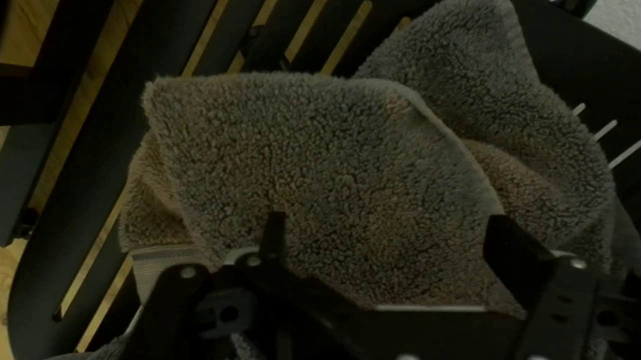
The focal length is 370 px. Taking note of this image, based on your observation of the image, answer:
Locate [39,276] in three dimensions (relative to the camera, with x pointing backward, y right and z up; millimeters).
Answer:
(-256, -196, -67)

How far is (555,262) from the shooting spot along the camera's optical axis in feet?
0.387

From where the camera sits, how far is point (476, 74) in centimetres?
20.5

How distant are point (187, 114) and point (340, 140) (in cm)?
7.4

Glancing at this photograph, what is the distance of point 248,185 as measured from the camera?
17.6 cm

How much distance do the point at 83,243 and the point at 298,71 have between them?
0.612ft

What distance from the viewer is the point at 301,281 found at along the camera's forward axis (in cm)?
9.7

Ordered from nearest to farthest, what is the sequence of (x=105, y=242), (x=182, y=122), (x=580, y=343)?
1. (x=580, y=343)
2. (x=182, y=122)
3. (x=105, y=242)

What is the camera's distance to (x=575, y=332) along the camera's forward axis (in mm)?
79

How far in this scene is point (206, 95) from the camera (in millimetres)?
173

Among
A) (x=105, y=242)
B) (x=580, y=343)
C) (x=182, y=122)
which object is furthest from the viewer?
(x=105, y=242)

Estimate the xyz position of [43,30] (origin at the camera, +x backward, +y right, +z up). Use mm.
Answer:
(-691, -521, 285)

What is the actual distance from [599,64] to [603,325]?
7.36 inches

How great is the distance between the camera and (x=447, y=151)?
0.622 ft

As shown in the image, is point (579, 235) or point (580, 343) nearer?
point (580, 343)

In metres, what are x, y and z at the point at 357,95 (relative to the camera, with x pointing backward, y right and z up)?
(-0.181, 0.018, 0.043)

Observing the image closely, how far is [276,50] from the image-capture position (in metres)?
0.224

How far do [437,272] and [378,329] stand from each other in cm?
12.8

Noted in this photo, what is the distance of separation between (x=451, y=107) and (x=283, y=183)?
0.108 meters

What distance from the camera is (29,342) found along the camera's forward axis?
267 millimetres

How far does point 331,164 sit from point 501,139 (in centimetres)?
10.4
